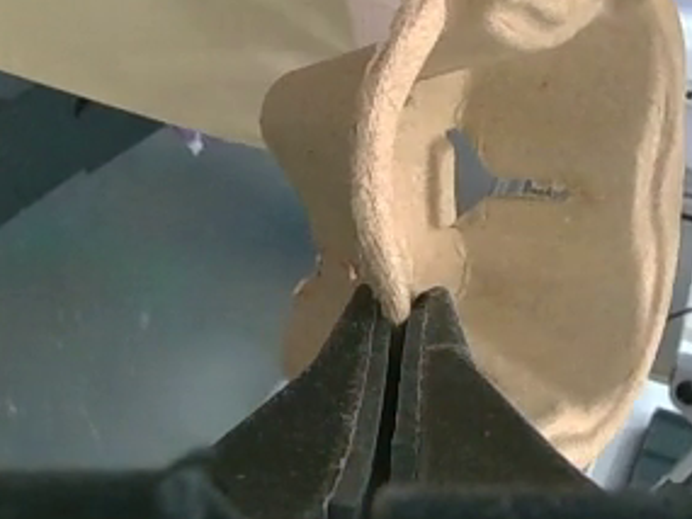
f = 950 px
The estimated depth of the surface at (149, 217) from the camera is 59.0cm.
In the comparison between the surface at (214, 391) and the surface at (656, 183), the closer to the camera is the surface at (656, 183).
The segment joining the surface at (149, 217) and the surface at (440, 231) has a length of 45.2cm.
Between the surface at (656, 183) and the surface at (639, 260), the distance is 1.4cm.
